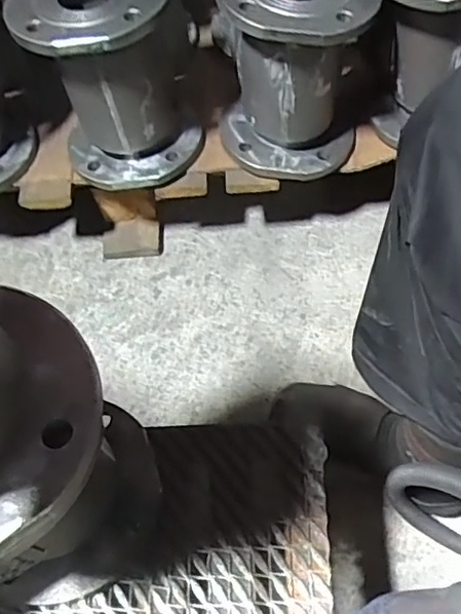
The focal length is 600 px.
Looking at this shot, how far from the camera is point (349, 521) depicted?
2.289 feet

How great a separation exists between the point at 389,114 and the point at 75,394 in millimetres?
622

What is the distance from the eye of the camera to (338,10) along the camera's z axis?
2.151 ft

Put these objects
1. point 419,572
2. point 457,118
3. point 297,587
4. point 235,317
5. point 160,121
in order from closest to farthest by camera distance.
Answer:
point 457,118, point 297,587, point 419,572, point 160,121, point 235,317

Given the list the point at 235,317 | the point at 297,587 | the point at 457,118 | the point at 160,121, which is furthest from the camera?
the point at 235,317

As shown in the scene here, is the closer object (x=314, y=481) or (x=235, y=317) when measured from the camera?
(x=314, y=481)

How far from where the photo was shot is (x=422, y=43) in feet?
2.277

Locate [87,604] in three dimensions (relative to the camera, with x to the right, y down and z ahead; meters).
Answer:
(-0.120, 0.249, 0.493)

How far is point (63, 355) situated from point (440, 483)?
345 mm

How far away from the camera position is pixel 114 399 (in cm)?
81.6

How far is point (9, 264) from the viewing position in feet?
3.089

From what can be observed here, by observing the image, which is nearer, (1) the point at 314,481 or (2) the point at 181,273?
(1) the point at 314,481

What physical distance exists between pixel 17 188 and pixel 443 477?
2.163 feet

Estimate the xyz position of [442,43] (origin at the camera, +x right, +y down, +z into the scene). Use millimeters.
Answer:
(237, -292, 682)

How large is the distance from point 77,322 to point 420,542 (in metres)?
0.551

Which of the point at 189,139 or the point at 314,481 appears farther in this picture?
the point at 189,139

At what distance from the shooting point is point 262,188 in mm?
814

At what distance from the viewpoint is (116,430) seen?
547 mm

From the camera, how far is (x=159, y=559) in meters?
0.508

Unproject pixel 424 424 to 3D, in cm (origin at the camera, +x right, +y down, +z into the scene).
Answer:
(19.9, 12.0, 59.3)

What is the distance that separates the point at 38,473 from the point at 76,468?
2.0 cm

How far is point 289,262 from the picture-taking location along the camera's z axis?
905mm

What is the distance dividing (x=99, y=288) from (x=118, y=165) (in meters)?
0.186
